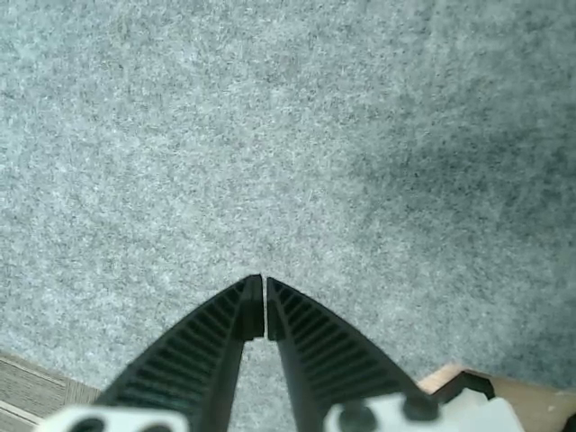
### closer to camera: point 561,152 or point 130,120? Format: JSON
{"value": "point 561,152"}

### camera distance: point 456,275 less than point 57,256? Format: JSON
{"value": true}

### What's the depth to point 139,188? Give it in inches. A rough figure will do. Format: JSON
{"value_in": 9}

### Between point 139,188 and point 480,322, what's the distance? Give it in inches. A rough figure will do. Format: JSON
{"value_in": 7}

